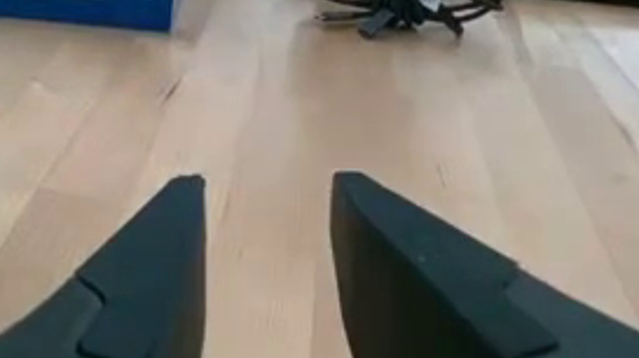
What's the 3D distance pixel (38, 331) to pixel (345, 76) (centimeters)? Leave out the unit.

48

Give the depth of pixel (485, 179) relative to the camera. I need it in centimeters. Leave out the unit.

45

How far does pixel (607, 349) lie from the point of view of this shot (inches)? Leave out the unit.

3

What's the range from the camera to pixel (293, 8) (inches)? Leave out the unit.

25

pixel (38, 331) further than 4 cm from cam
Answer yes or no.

yes

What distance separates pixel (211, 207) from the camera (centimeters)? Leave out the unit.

39

